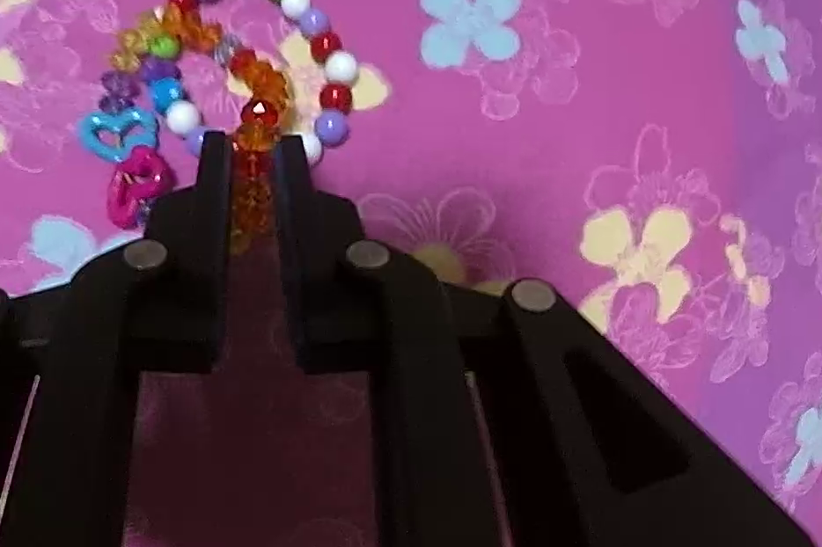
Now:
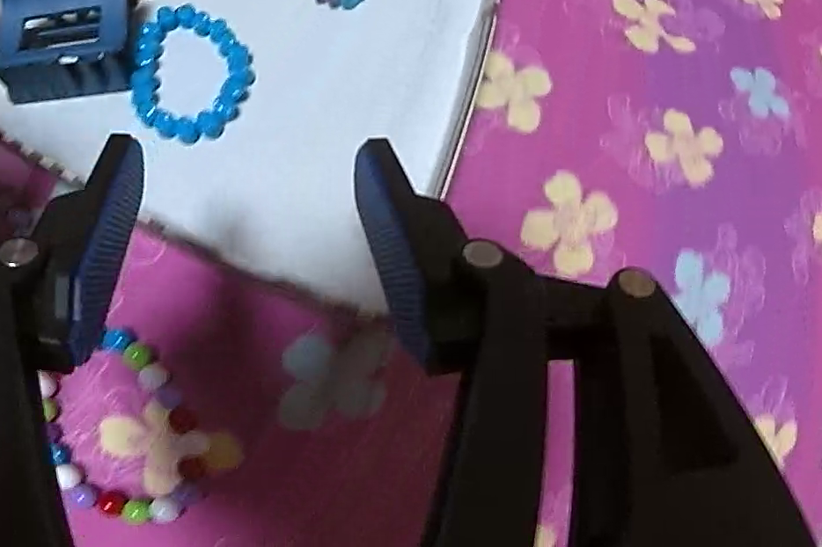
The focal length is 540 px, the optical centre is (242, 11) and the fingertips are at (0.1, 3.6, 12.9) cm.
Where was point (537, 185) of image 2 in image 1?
out of view
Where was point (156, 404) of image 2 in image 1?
[295, 37]
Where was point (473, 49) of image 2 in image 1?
out of view
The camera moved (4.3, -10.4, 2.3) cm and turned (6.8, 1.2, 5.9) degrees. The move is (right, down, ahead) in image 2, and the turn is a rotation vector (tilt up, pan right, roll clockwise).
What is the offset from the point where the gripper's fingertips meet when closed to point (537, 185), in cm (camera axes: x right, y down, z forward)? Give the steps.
Same point in image 1: out of view, so can't triangulate
Depth by eye ≈ 17.8 cm
Right of the camera ≈ 11.4 cm
Down from the camera ≈ 6.8 cm
From the fingertips = (right, down, depth) - fingertips = (11.4, 6.8, 17.8) - (0.1, 3.6, 12.9) = (11.3, 3.2, 4.9) cm
Would closing now pinch that exact spot? no
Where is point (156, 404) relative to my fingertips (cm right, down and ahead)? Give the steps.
Same point in image 1: (295, 37)
Lens distortion: too large to triangulate
Depth by eye ≈ 14.2 cm
Right of the camera ≈ -2.9 cm
Down from the camera ≈ 13.0 cm
From the fingertips = (right, down, depth) - fingertips = (-2.9, 13.0, 14.2) - (0.1, 3.6, 12.9) = (-3.0, 9.4, 1.3) cm
Would closing now pinch that exact spot? no
